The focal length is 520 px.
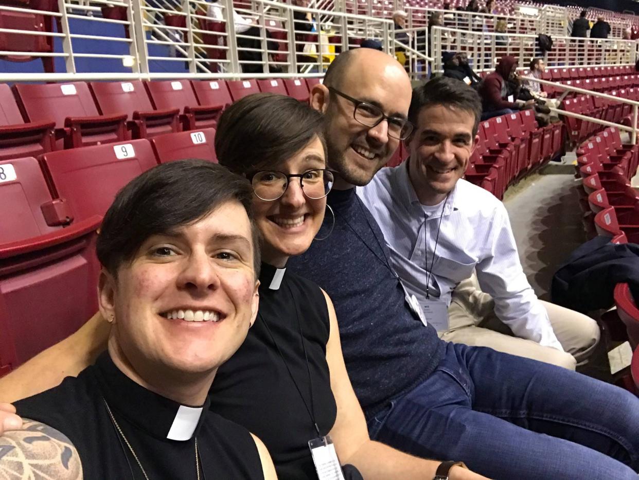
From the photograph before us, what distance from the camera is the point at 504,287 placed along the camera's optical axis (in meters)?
1.46

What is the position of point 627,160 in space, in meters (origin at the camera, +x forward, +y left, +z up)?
(4.06, -2.42, 0.63)

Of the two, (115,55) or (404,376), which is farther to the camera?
(115,55)

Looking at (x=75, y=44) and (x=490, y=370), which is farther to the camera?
(x=75, y=44)

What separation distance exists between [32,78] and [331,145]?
254 cm

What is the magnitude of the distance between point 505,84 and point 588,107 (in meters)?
2.61

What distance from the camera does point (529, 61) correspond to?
9.91m

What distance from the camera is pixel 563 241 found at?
124 inches

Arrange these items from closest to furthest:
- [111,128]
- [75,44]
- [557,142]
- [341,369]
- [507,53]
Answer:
[341,369] → [111,128] → [75,44] → [557,142] → [507,53]

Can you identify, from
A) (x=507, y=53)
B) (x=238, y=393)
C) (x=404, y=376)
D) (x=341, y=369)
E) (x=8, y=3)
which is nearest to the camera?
(x=238, y=393)

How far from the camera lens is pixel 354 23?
780 cm

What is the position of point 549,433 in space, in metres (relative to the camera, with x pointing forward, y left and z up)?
(1.15, -0.51, -0.43)

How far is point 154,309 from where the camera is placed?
1.84 ft

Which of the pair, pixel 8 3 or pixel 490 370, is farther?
pixel 8 3

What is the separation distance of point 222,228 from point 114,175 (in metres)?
0.94

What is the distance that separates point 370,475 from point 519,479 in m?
0.28

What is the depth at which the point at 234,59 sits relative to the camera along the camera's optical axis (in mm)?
4688

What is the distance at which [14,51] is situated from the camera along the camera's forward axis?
338 centimetres

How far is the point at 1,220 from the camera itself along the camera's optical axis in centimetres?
113

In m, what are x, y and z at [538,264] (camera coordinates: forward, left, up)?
(2.79, -1.18, -0.13)

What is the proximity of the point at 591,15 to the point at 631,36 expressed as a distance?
177 centimetres

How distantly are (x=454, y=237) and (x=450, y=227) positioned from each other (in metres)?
0.03

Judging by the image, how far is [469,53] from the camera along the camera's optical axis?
8.05 m
